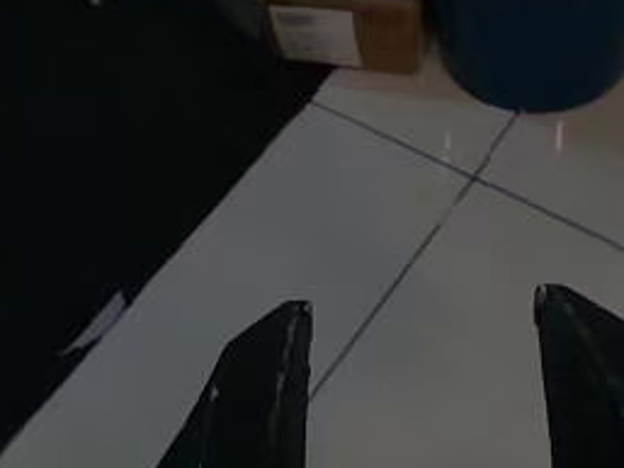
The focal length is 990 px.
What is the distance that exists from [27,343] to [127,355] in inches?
3.89

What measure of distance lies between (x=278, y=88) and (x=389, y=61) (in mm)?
124

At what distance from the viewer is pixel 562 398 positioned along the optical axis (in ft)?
0.311

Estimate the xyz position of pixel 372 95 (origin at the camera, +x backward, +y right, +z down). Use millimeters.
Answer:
(-1052, 67, -147)

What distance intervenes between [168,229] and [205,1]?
0.315 metres

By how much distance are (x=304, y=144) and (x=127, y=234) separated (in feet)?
0.657

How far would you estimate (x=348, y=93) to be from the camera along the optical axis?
1056 mm

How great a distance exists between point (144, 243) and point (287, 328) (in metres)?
0.887

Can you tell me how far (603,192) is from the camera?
954 mm

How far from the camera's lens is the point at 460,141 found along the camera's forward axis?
1005mm

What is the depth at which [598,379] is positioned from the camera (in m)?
0.087

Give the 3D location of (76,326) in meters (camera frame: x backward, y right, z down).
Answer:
(-0.947, -0.219, 0.086)

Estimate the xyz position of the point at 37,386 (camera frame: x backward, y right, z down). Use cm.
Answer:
(-91.9, -24.7, 13.8)

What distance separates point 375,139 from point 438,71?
0.368ft

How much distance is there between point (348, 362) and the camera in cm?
89.1

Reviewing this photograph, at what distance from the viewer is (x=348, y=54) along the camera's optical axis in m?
1.055

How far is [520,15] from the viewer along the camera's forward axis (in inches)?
35.19

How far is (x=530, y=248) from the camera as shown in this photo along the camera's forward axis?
3.057ft
